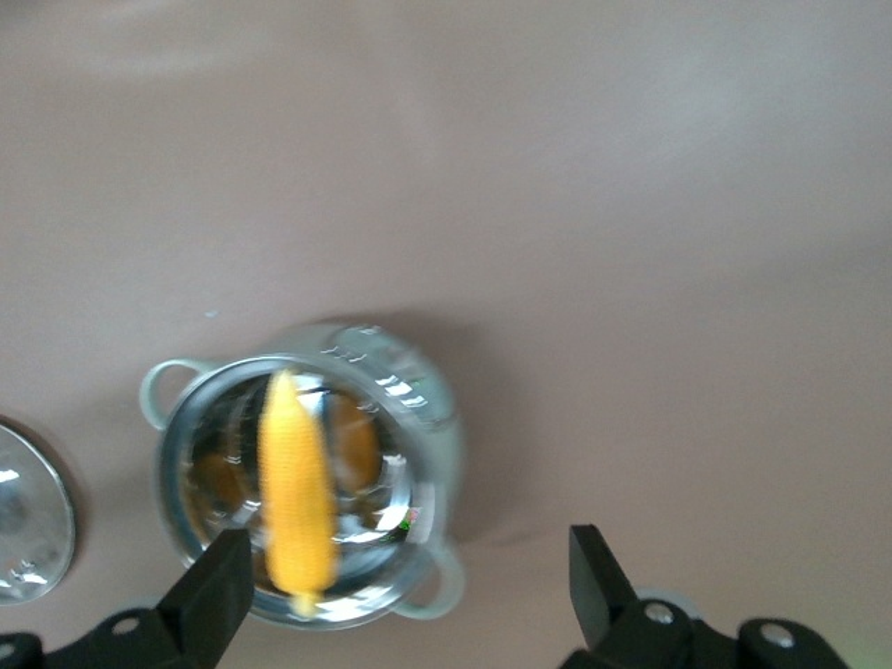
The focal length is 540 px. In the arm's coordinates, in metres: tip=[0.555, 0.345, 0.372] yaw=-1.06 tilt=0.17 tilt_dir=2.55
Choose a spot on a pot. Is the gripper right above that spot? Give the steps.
Pot: at (431, 441)
Spot straight below the gripper: (491, 326)
Offset right in the image ≈ -0.041 m
Offset up in the image ≈ -0.076 m
Image right, in the arm's axes = (cos(yaw), sin(yaw)) = (cos(-1.06), sin(-1.06)) = (0.489, -0.872)
Image up, in the arm's axes = (-sin(yaw), cos(yaw)) = (0.872, 0.489)
Move = offset right × image right + offset up × image up = -0.041 × (0.489, -0.872) + (-0.076) × (0.872, 0.489) = (-0.086, -0.001) m
New position = tip + move = (0.555, 0.345) + (-0.086, -0.001) = (0.469, 0.344) m
Length of the move = √((-0.086)² + (-0.001)²) = 0.086 m
Lined up (within 0.02 m)? 0.086 ≥ 0.02, so no
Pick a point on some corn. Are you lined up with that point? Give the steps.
Corn: at (296, 481)
Spot straight below the gripper: (491, 326)
Offset right in the image ≈ -0.141 m
Offset up in the image ≈ -0.099 m
Image right, in the arm's axes = (cos(yaw), sin(yaw)) = (cos(-1.06), sin(-1.06)) = (0.489, -0.872)
Image up, in the arm's axes = (-sin(yaw), cos(yaw)) = (0.872, 0.489)
Move = offset right × image right + offset up × image up = -0.141 × (0.489, -0.872) + (-0.099) × (0.872, 0.489) = (-0.155, 0.075) m
New position = tip + move = (0.555, 0.345) + (-0.155, 0.075) = (0.400, 0.420) m
Length of the move = √((-0.155)² + 0.075²) = 0.172 m
Lined up (within 0.02 m)? 0.172 ≥ 0.02, so no
